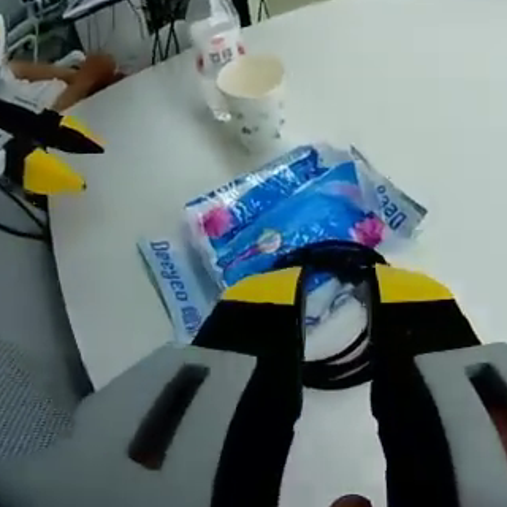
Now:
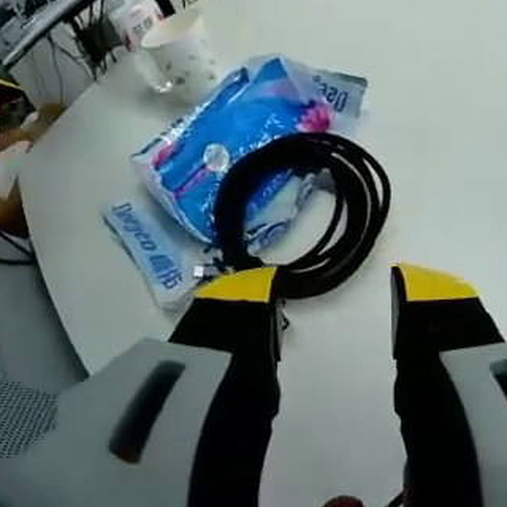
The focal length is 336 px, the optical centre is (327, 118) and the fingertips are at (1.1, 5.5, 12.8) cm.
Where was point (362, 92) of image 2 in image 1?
[418, 220]
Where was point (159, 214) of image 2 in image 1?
[198, 269]
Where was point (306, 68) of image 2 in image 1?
[373, 174]
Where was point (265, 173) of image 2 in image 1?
[310, 271]
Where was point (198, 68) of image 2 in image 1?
[268, 126]
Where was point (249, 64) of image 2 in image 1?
[320, 148]
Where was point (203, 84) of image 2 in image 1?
[267, 141]
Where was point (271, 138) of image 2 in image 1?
[325, 237]
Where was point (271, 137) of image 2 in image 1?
[325, 235]
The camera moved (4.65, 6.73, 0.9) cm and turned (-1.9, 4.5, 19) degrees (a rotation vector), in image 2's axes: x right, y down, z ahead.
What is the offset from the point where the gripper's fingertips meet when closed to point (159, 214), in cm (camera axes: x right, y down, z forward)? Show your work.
In image 1: (198, 269)
Lens distortion: too large to triangulate
Estimated depth: about 22.0 cm
Right of the camera: about -12.5 cm
Down from the camera: about 7.1 cm
From the fingertips = (right, down, depth) - fingertips = (-12.5, 7.1, 22.0) - (1.1, 5.5, 12.8) = (-13.6, 1.6, 9.2) cm
Is that point where the fingertips would close? no
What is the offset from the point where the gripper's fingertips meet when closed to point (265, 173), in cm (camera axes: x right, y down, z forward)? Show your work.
In image 1: (310, 271)
Lens distortion: too large to triangulate
Estimated depth: about 22.0 cm
Right of the camera: about -4.2 cm
Down from the camera: about 3.7 cm
From the fingertips = (right, down, depth) - fingertips = (-4.2, 3.7, 22.0) - (1.1, 5.5, 12.8) = (-5.3, -1.8, 9.2) cm
Is that point where the fingertips would close? no
